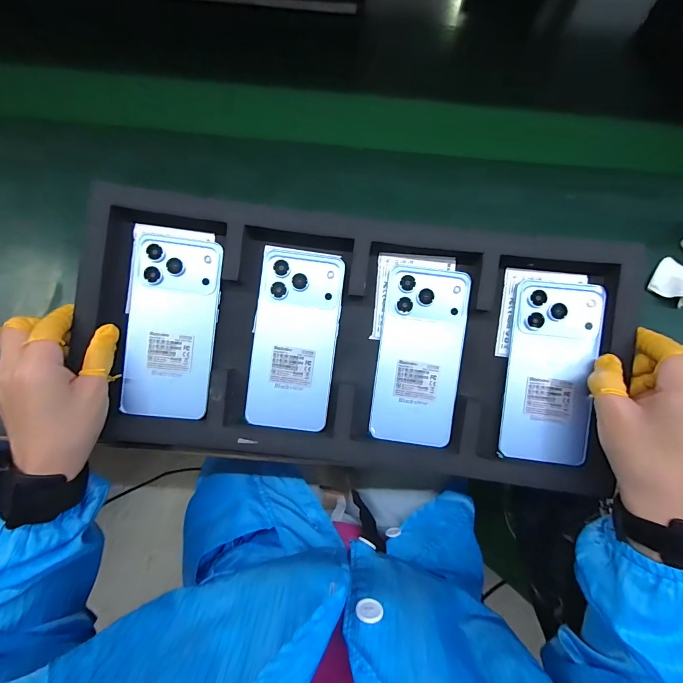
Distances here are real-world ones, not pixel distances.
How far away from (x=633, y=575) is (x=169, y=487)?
3.237 feet

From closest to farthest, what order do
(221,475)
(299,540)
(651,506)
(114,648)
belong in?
(114,648), (651,506), (299,540), (221,475)

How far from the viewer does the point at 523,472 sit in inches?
12.92

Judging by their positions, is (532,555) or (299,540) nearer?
(299,540)

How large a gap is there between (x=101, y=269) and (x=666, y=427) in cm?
45.6

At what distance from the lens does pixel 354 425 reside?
33.1 cm

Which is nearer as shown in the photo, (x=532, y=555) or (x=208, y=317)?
(x=208, y=317)

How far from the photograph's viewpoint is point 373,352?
0.341 meters

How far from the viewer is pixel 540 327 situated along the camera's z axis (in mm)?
320

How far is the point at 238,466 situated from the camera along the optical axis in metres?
0.508

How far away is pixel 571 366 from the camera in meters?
0.320

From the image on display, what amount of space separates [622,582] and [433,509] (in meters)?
0.251

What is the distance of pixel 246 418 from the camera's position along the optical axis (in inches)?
12.77

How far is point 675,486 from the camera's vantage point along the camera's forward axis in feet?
0.808

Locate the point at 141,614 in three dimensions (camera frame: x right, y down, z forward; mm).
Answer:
(-137, 187, 243)

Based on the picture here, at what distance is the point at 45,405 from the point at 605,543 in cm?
44.9

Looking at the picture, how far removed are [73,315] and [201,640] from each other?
10.43 inches

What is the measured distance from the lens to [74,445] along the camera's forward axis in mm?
274

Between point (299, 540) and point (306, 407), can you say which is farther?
point (299, 540)

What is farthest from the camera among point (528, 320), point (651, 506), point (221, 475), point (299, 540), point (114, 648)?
point (221, 475)

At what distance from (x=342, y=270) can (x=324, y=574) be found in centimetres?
25.1

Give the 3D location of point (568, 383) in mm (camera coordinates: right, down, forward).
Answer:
(206, 38, 321)

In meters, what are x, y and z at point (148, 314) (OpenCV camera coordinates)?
(-0.175, -0.024, 0.321)
